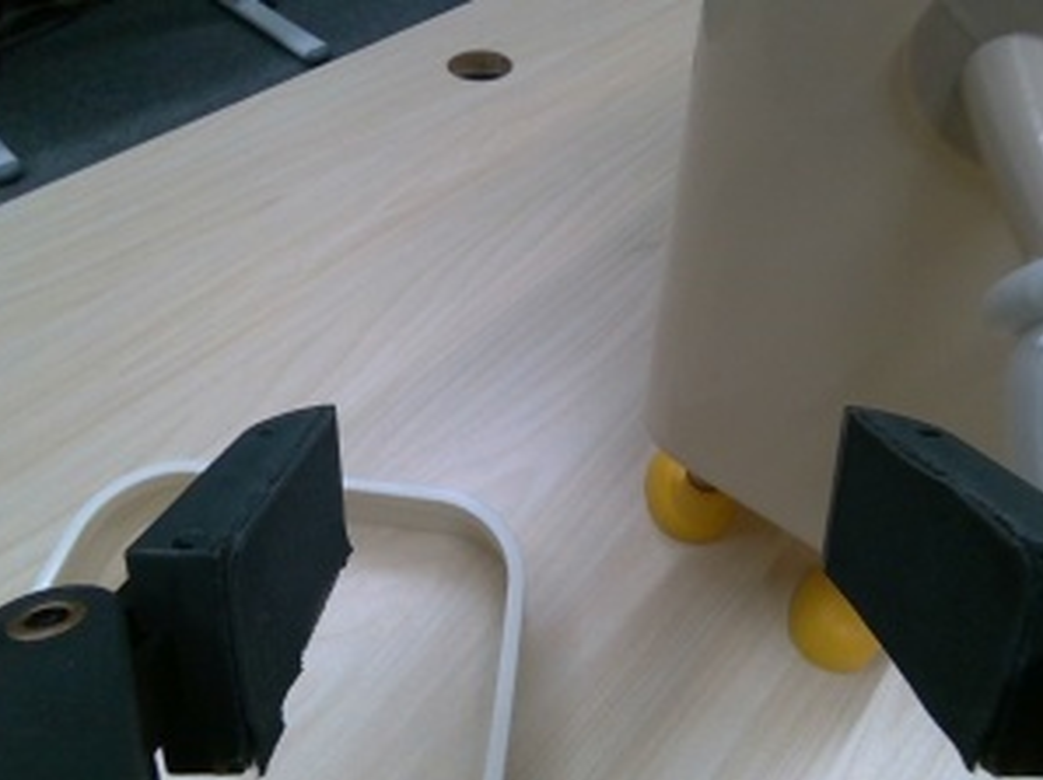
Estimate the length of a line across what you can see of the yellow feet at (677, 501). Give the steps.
True size ≈ 3.9 cm
Opposite edges: (644, 478), (721, 532)
Size in pixels = √((721 - 644)² + (532 - 478)²) = 94 px
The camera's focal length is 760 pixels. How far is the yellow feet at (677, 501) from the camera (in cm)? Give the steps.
Distance from the camera = focal length × true size / size in pixels = 760 × 3.9 / 94 = 31.5 cm
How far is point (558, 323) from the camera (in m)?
0.399
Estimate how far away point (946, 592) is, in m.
0.078
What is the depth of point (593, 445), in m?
0.349
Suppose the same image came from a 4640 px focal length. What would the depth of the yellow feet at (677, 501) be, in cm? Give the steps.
Distance from the camera = focal length × true size / size in pixels = 4640 × 3.9 / 94 = 192.5 cm
